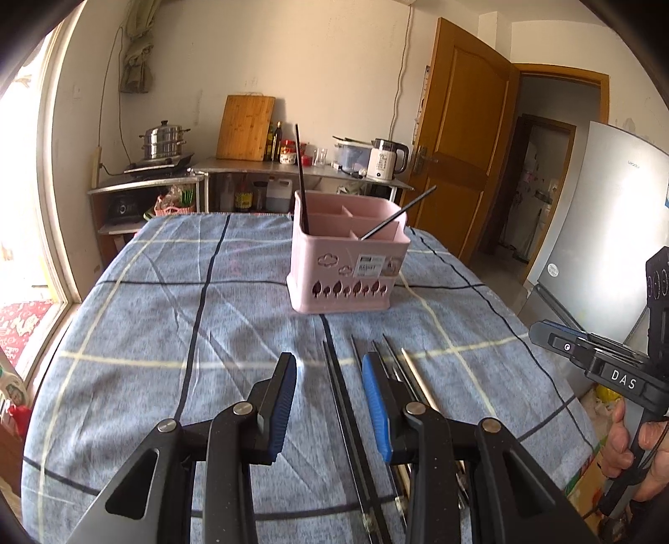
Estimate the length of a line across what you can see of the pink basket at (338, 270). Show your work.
Real size ~ 17.4 cm
Edges: (343, 312), (354, 195)
Size in pixels = sqrt((354 - 343)**2 + (312 - 195)**2) = 118 px
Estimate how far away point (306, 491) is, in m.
0.16
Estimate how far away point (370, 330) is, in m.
0.33
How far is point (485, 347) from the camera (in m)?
0.33
